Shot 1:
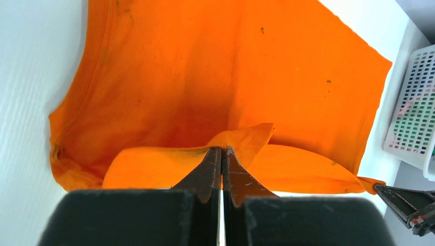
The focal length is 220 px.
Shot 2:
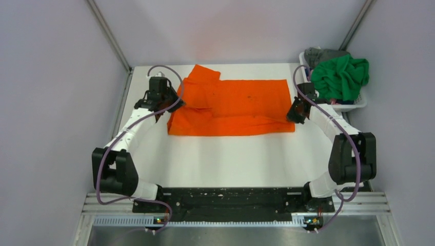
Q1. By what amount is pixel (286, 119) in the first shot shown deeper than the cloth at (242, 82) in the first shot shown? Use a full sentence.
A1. Along the viewing axis, pixel (286, 119) in the first shot shown lies beyond the cloth at (242, 82) in the first shot shown by 60 millimeters.

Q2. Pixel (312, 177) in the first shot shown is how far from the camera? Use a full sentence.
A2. The range from the camera to pixel (312, 177) in the first shot shown is 419 millimeters.

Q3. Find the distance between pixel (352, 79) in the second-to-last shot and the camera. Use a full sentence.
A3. The range from the camera to pixel (352, 79) in the second-to-last shot is 474 millimeters.

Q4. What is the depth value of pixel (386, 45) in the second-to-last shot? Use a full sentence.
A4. The depth of pixel (386, 45) in the second-to-last shot is 528 millimeters.

